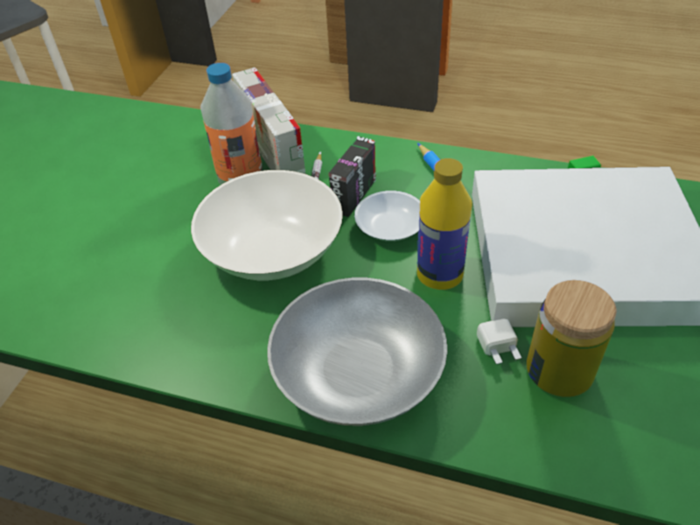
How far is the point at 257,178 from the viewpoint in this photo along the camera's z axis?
35.29 inches

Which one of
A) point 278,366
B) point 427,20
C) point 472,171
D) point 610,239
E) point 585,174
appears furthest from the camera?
point 427,20

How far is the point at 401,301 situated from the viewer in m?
0.763

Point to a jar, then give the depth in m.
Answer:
[570, 337], 0.636 m

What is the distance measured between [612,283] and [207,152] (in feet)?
2.004

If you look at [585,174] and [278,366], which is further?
[585,174]

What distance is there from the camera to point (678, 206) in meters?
0.831

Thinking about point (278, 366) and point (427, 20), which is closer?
point (278, 366)

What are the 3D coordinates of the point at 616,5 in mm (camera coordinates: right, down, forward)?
(1103, -1064, 2777)

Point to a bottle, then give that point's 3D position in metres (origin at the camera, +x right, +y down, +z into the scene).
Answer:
(444,227), at (0.104, -0.038, 0.740)

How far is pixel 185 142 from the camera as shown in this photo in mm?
1046

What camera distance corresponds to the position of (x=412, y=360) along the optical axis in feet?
2.409

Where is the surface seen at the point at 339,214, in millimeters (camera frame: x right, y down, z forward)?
(-14, -59, 833)

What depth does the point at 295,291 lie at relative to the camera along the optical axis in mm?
823

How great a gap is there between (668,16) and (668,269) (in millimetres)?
2364

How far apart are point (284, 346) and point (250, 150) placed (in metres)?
0.318

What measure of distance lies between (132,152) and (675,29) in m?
2.381

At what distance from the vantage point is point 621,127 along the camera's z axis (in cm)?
220.2

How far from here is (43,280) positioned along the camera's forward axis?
85.5cm
